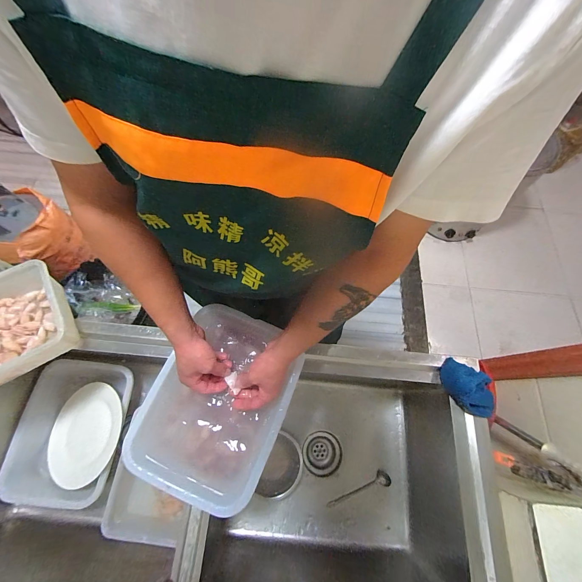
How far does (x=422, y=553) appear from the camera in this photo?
2.183ft

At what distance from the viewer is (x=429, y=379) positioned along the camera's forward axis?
2.067 ft

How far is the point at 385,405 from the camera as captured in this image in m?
0.837

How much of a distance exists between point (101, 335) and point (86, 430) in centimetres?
30.2

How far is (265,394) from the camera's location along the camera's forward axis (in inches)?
19.91

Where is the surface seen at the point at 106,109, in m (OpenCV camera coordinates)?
(-0.136, -0.134, 0.200)

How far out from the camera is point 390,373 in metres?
0.629

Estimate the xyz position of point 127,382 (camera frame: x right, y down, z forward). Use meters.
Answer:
(-0.446, 0.251, 0.739)

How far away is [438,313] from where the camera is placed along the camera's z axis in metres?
1.480

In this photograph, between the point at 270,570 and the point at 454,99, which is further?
the point at 270,570

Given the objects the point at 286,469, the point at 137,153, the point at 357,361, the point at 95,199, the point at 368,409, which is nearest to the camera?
the point at 137,153

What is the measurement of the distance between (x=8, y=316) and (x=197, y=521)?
588 mm

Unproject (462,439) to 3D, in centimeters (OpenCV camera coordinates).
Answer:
(37.3, 32.4, 59.0)

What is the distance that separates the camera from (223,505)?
0.455 m

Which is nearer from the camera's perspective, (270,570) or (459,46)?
(459,46)

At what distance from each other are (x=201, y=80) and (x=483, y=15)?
0.555ft

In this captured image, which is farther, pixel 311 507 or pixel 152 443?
pixel 311 507

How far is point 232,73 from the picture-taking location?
177 mm

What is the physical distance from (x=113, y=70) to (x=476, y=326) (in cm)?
172.6

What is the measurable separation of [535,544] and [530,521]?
3.2cm

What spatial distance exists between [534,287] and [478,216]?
170.4 cm

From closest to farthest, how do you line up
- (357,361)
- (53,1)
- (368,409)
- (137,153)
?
(53,1), (137,153), (357,361), (368,409)

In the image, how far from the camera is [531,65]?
156 millimetres
